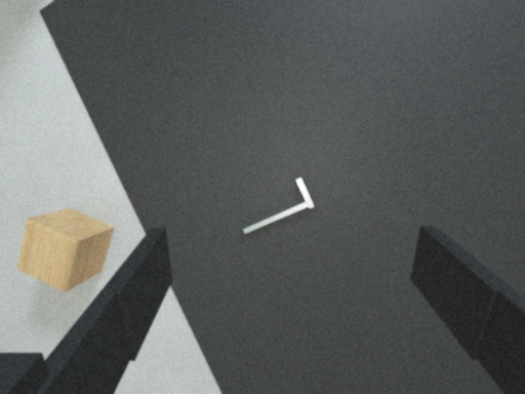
[request] how much distance between gripper fingers and the hex key
Measure in centimetres. Leave out the unit.
[reply] 6.7
[request] Do I correct left or right to get aligned with the cube?
[reply] left
[request] Break down the path from the hand to the surface at (382, 358) into its three gripper-frame parts. Measure in centimetres.
[reply] 6.3 to the right, then 9.9 down, then 4.3 forward
[request] Work out how far the cube is from the camera's viewpoint. Measure in centimetres. Leave out the unit.
[reply] 16.9
[request] Find the gripper displacement, left-right and up-down in the camera view, that aligns it with the surface at (247, 183). Measure in centimetres.
[reply] 2.0 to the left, then 0.3 up
